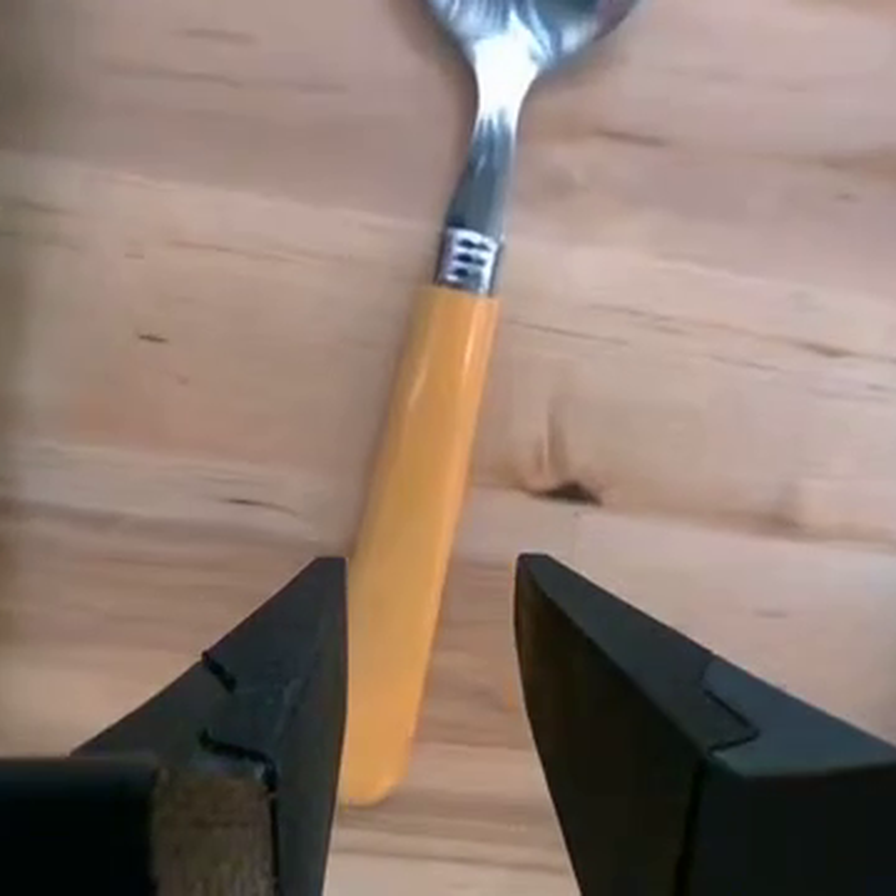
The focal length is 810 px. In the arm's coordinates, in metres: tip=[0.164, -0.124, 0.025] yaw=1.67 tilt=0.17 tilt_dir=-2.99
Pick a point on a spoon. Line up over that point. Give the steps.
Spoon: at (429, 471)
Going straight down, the gripper lands at: (425, 518)
Error right in the image ≈ 0.001 m
Error up in the image ≈ 0.008 m
Image right, in the arm's axes = (cos(yaw), sin(yaw)) = (cos(1.67), sin(1.67)) = (-0.099, 0.995)
Image up, in the arm's axes = (-sin(yaw), cos(yaw)) = (-0.995, -0.099)
Move = error right × image right + error up × image up = 0.001 × (-0.099, 0.995) + 0.008 × (-0.995, -0.099) = (-0.008, 0.000) m
Target = tip + move = (0.164, -0.124) + (-0.008, 0.000) = (0.156, -0.124) m
Length of the move = √((-0.008)² + 0.000²) = 0.008 m
Lined up before the move (within 0.02 m)? 0.008 < 0.02, so yes
